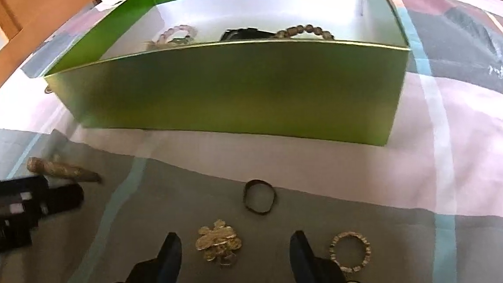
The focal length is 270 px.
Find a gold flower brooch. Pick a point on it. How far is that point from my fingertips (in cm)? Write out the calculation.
Where the fingertips would meet: at (239, 244), depth ~ 12.9 cm
Gold flower brooch: at (219, 243), depth ~ 13.3 cm
Ahead = object depth - fingertip depth = 13.3 - 12.9 = 0.4 cm
Right of the fingertips ~ -1.0 cm
Down from the fingertips ~ 0.1 cm
Total distance = sqrt(ahead**2 + right**2 + down**2) = sqrt(0.4**2 + (-1.0)**2 + 0.1**2) = 1.1 cm
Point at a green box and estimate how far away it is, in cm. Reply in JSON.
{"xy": [241, 96], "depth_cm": 15.4}
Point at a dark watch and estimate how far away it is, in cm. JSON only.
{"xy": [241, 33], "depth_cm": 22.2}
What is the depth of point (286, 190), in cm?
15.3
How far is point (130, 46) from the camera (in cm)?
28.5
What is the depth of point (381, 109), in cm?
13.0
